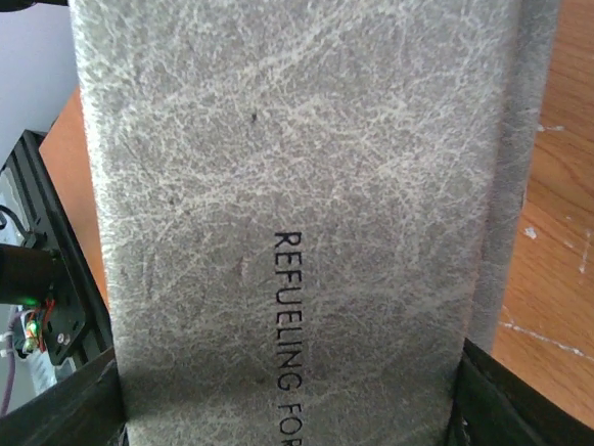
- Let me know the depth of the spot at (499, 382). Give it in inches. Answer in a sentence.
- That's 2.8 inches.
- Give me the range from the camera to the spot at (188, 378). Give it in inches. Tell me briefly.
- 2.7 inches, roughly.
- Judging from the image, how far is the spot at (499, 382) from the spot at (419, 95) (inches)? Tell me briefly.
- ~2.0 inches
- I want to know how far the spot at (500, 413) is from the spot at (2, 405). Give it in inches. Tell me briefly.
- About 22.1 inches.
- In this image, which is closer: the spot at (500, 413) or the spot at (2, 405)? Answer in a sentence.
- The spot at (500, 413) is nearer.
